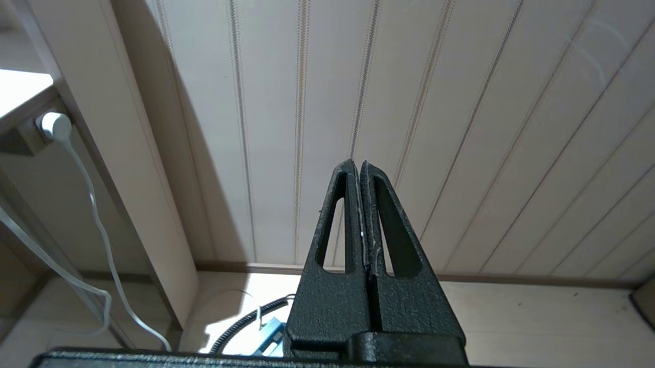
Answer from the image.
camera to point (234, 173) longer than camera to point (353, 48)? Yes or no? yes
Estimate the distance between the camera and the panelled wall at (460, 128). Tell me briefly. 695 mm or so.
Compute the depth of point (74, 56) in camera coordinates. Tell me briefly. Somewhere near 445 mm.
